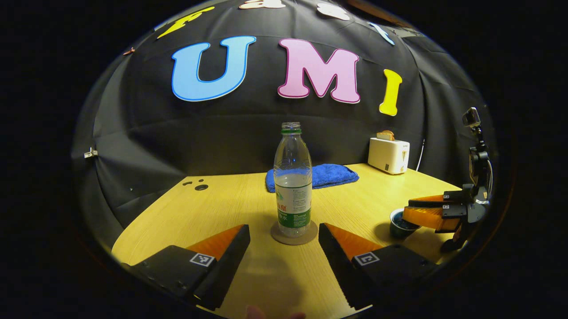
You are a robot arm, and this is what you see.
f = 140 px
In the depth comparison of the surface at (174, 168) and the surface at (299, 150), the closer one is the surface at (299, 150).
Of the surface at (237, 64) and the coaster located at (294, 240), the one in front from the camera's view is the coaster located at (294, 240).
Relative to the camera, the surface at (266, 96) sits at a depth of 17 inches.
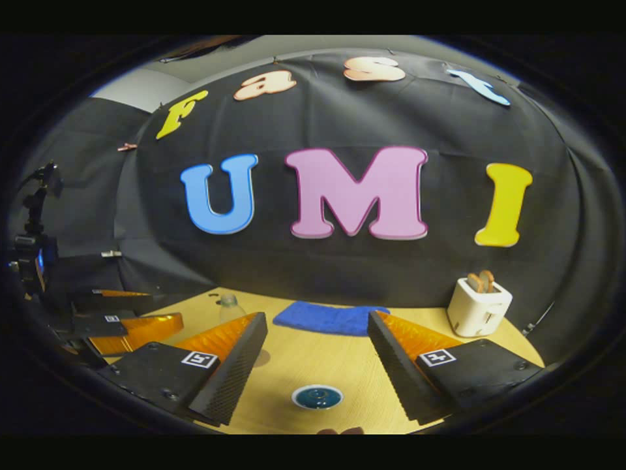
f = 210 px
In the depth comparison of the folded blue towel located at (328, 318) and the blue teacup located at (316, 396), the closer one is the blue teacup.
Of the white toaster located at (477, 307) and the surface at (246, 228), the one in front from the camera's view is the white toaster located at (477, 307).
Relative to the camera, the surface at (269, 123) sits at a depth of 25 inches.
